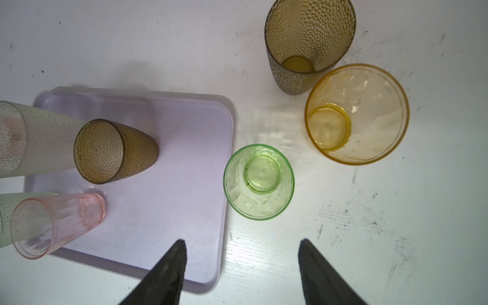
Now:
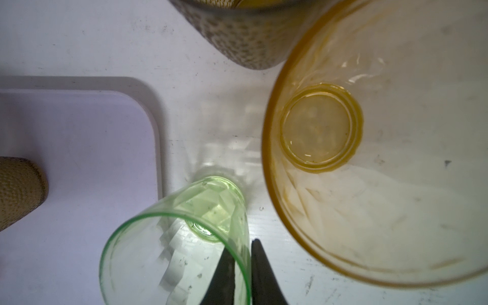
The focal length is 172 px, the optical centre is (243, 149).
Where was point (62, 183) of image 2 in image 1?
[168, 153]
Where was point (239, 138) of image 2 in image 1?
[279, 132]
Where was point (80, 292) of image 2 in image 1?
[162, 229]
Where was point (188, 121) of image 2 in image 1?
[250, 120]
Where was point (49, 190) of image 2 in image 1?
[160, 154]
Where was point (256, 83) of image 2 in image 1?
[291, 102]
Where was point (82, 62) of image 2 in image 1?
[195, 86]
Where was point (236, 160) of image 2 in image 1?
[276, 144]
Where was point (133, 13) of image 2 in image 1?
[227, 63]
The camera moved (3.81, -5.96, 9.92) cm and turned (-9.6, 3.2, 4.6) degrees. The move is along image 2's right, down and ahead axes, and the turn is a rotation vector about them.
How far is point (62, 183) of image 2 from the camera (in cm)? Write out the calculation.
Same point in image 1: (168, 153)
Lens distortion: small
Without the rotation = (168, 153) rotated by (9.6, -3.2, -4.6) degrees = (155, 130)
Disparity in x = 155 - 62 = 93 px
Pixels from centre = 155 - 243 = -88 px
Depth = (focal length * move right - pixels from centre * move ahead) / disparity = (172 * 3.81 - (-88) * 9.92) / 93 = (655.32 - (-872.96)) / 93 = 1528.28 / 93 = 16.4 cm
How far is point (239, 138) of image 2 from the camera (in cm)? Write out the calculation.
Same point in image 1: (279, 132)
Lens distortion: small
Without the rotation = (279, 132) rotated by (9.6, -3.2, -4.6) degrees = (267, 100)
Disparity in y = 100 - 138 = -38 px
Pixels from centre = 100 - 149 = -49 px
Depth = (focal length * move down - pixels from centre * move ahead) / disparity = (172 * (-5.96) - (-49) * 9.92) / (-38) = (-1025.12 - (-486.08)) / (-38) = -539.04 / (-38) = 14.2 cm
